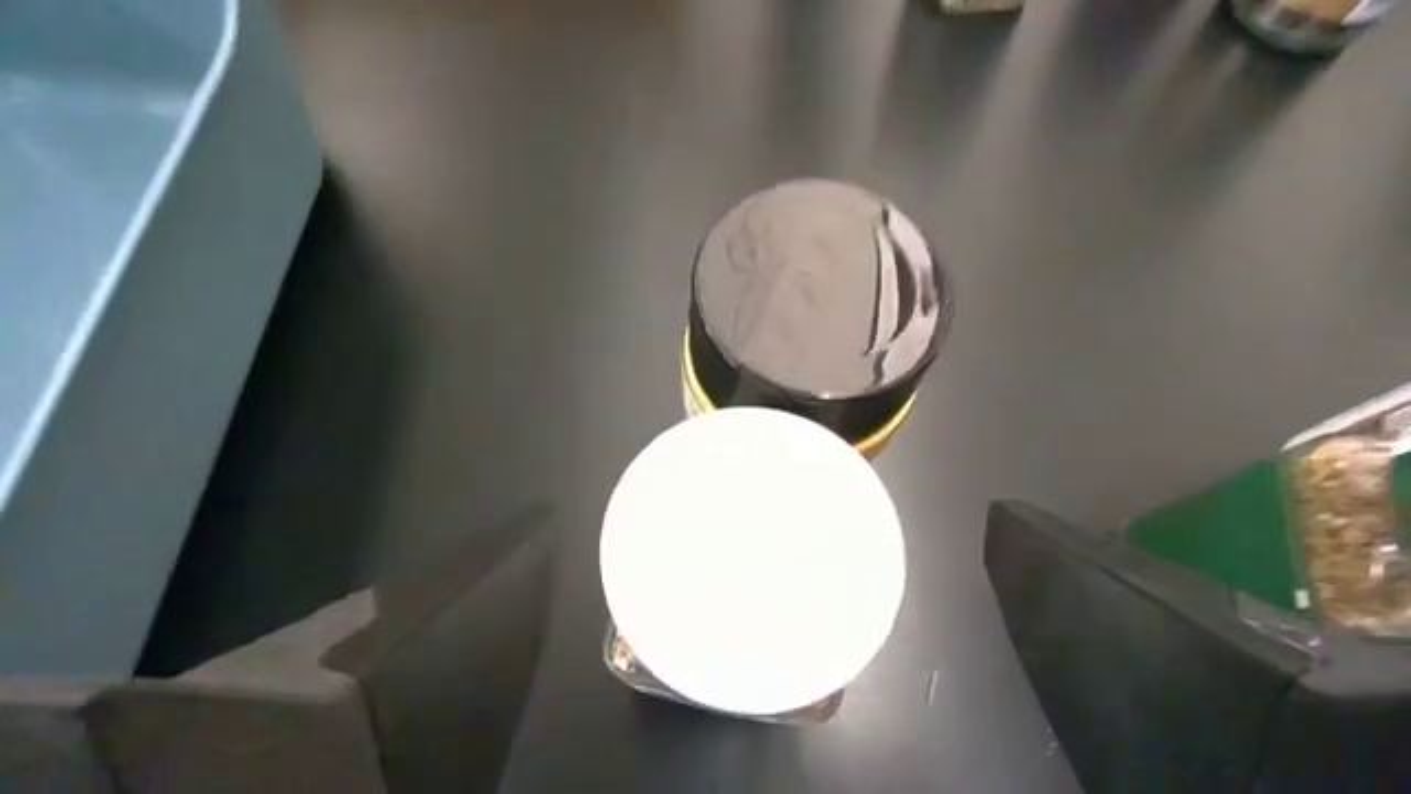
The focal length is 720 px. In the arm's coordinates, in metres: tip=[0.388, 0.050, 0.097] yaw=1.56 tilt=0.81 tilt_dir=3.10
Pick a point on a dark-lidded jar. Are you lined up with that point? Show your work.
Dark-lidded jar: at (816, 298)
Spot straight below the gripper: (777, 528)
Offset right in the image ≈ 0.007 m
Offset up in the image ≈ 0.034 m
Image right, in the arm's axes = (cos(yaw), sin(yaw)) = (cos(1.56), sin(1.56)) = (0.011, 1.000)
Image up, in the arm's axes = (-sin(yaw), cos(yaw)) = (-1.000, 0.011)
Move = offset right * image right + offset up * image up = 0.007 * (0.011, 1.000) + 0.034 * (-1.000, 0.011) = (-0.034, 0.007) m
Target = tip + move = (0.388, 0.050) + (-0.034, 0.007) = (0.354, 0.057) m
Length of the move = sqrt((-0.034)^2 + 0.007^2) = 0.035 m
Lined up (within 0.02 m)? 0.035 >= 0.02, so no
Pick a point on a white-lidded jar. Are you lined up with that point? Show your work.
White-lidded jar: at (750, 559)
Spot straight below the gripper: (777, 528)
Offset right in the image ≈ -0.005 m
Offset up in the image ≈ -0.006 m
Image right, in the arm's axes = (cos(yaw), sin(yaw)) = (cos(1.56), sin(1.56)) = (0.011, 1.000)
Image up, in the arm's axes = (-sin(yaw), cos(yaw)) = (-1.000, 0.011)
Move = offset right * image right + offset up * image up = -0.005 * (0.011, 1.000) + (-0.006) * (-1.000, 0.011) = (0.006, -0.005) m
Target = tip + move = (0.388, 0.050) + (0.006, -0.005) = (0.394, 0.045) m
Length of the move = sqrt(0.006^2 + (-0.005)^2) = 0.008 m
Lined up (within 0.02 m)? 0.008 < 0.02, so yes
